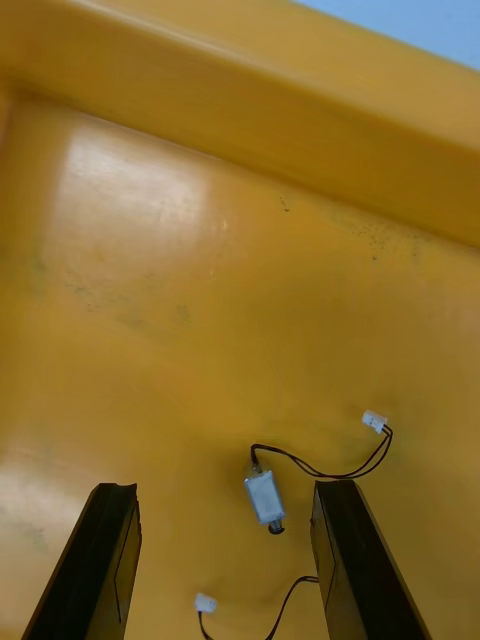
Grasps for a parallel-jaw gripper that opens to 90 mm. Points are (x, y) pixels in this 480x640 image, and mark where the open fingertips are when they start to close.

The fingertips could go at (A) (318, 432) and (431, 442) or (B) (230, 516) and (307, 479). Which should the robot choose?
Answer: B

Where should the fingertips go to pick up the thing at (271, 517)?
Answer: [[227, 510], [307, 485]]

